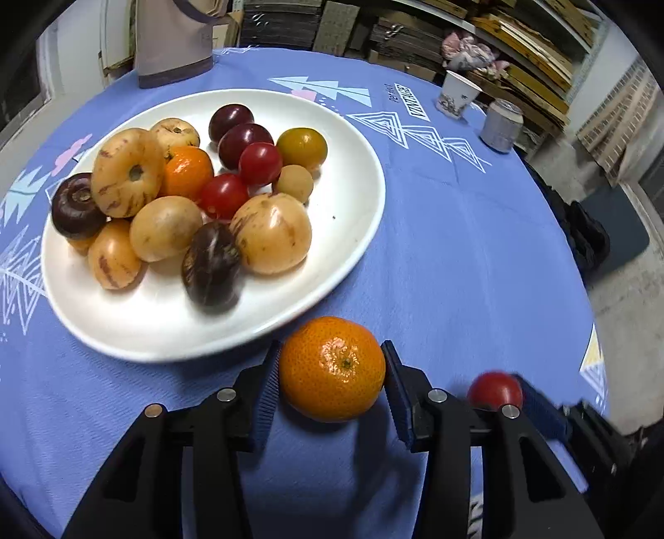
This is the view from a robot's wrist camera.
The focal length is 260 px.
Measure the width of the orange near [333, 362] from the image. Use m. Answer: Best guess: 0.043m.
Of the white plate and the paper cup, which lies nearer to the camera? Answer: The white plate is in front.
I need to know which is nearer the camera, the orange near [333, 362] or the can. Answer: Closer: the orange
